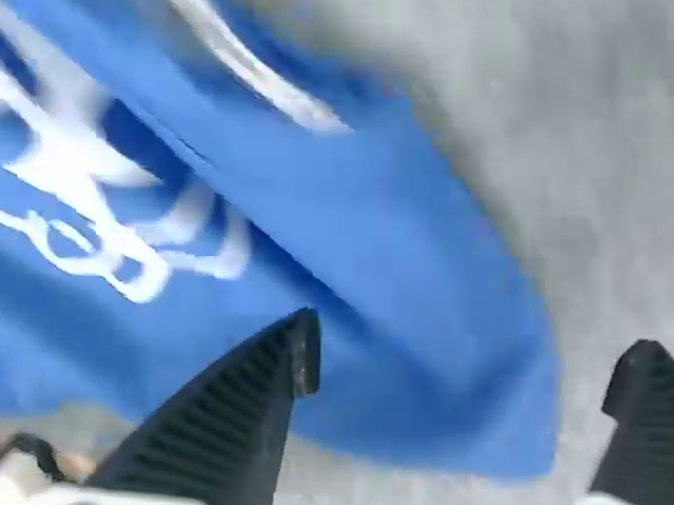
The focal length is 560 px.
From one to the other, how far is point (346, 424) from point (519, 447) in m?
0.07

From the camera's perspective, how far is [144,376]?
0.780 feet

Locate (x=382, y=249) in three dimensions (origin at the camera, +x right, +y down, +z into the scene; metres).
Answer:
(0.016, -0.001, 0.197)

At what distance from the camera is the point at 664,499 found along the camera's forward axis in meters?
0.08

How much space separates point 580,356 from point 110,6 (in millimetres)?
203

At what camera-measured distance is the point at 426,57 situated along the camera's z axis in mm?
166

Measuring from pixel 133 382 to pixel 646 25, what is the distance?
22.6 centimetres

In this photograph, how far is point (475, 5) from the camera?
15.8cm

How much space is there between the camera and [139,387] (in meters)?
0.24

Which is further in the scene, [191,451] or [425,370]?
[425,370]

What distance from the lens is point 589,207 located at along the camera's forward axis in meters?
0.19

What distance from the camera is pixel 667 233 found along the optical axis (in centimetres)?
18.9

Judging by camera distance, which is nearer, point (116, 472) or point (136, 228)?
point (116, 472)

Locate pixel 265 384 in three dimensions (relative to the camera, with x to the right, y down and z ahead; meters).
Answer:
(-0.014, 0.025, 0.108)

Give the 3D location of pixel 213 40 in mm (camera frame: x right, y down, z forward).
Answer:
(-37, -64, 167)

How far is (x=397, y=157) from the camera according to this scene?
0.588 ft

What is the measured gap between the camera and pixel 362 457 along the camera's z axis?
0.25 metres

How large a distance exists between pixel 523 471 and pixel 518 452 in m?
0.01

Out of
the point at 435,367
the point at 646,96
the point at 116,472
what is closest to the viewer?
the point at 116,472

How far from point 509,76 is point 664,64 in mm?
45

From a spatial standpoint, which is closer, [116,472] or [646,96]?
[116,472]

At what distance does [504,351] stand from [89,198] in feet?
0.53

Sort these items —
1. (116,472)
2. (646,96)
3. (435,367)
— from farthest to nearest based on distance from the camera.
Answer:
(435,367) > (646,96) > (116,472)
